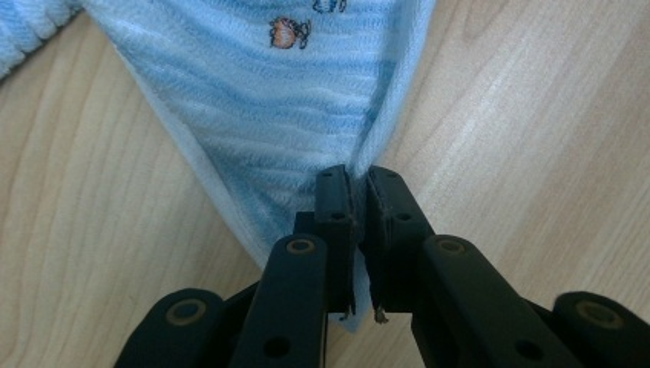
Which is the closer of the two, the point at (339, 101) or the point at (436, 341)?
point at (436, 341)
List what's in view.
A black two-fingered gripper, a blue cloth with small embroidered figures, another bit of blue fabric at the top left, and a wood-grain surface.
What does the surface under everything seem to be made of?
It looks like light wood or a wood-grain laminate.
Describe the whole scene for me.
A black two-fingered gripper reaches in from the bottom of the view, with its fingertips on either side of the lower end of a light blue striped cloth. The cloth has small embroidered figures near the top and lies over a pale wood-grain surface. Another bit of blue fabric shows in the top left corner.
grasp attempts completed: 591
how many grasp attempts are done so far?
591 grasp attempts
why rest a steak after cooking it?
Resting lets the juices settle so less runs out when you cut it.
